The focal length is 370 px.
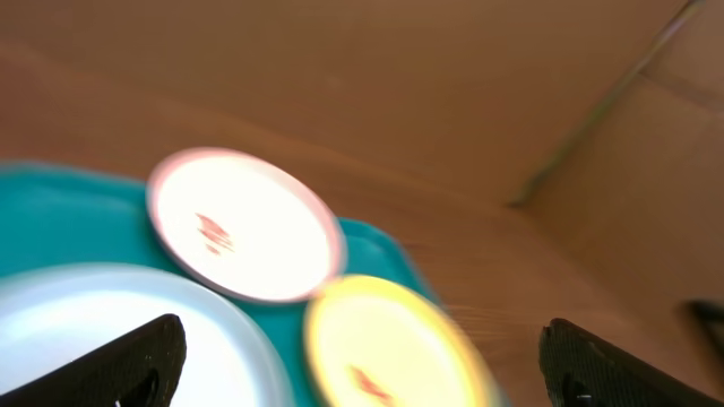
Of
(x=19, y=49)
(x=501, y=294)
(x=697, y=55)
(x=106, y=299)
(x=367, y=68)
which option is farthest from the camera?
(x=697, y=55)

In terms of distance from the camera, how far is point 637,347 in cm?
68.0

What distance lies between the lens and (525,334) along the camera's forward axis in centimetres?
50.9

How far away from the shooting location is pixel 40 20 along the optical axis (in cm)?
43.8

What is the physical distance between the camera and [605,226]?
0.857 m

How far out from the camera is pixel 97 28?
1.519 ft

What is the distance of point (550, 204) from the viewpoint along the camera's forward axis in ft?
3.159

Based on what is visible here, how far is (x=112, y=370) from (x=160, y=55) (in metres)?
0.551

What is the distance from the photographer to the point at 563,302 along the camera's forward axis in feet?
2.210

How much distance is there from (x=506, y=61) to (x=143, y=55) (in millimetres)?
634

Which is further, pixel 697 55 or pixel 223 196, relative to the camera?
pixel 697 55

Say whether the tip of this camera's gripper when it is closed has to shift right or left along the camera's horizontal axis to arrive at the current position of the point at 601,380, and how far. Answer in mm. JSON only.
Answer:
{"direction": "right", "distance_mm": 49}

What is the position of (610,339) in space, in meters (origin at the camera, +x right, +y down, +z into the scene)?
(0.438, 0.240, 0.645)

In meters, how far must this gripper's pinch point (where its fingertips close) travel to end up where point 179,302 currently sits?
0.217

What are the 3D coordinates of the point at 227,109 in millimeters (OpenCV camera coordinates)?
(-215, -153, 584)

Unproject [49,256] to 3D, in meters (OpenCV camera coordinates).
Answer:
(-0.215, 0.035, 0.249)

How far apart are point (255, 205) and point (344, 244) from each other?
0.385 feet

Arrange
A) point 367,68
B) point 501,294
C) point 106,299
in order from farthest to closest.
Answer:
point 367,68 > point 501,294 > point 106,299

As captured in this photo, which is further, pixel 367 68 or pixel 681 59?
pixel 681 59

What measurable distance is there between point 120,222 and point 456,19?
596 millimetres

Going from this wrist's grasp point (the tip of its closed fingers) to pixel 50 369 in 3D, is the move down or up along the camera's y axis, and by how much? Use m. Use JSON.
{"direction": "down", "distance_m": 0.057}

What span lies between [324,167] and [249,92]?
0.550 feet

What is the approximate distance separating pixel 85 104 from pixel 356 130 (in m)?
0.420

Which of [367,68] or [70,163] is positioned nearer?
[70,163]

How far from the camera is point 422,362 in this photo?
0.355 m

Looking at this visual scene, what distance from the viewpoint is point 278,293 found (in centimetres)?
32.5

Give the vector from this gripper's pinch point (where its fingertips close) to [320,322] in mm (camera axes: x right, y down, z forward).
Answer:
(-36, 69, 223)
